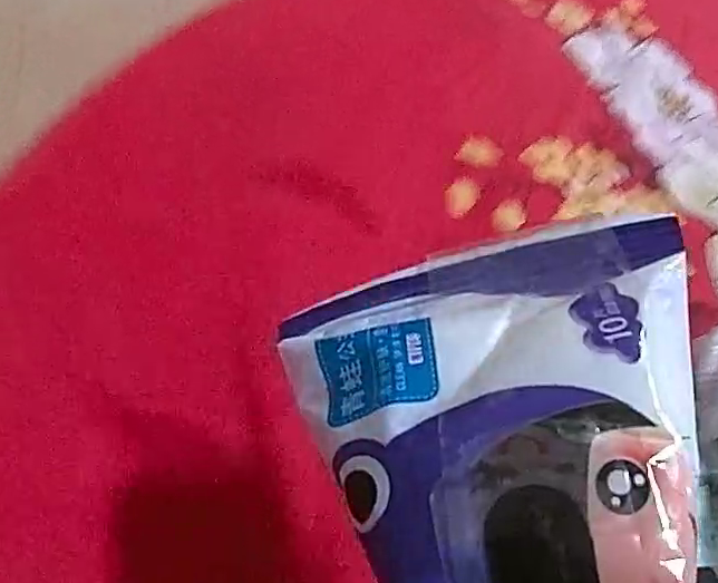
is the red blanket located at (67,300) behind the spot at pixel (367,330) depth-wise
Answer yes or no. yes
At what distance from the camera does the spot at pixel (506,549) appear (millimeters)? 91 mm
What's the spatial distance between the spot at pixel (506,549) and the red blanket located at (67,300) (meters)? 0.157 m
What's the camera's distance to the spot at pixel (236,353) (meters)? 0.203 m
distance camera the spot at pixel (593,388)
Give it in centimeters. 10.0 cm
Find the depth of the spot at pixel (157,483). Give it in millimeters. 172 mm
